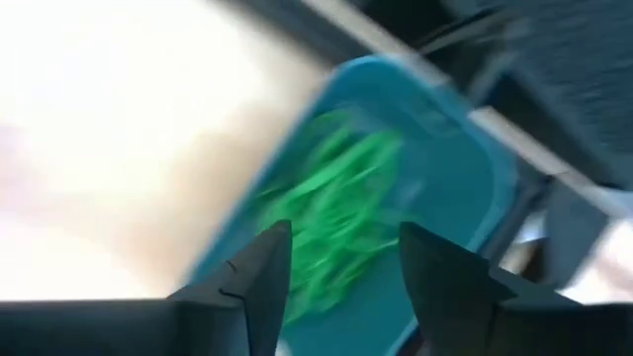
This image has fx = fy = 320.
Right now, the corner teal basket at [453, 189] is 3.7 inches from the gripper tips.
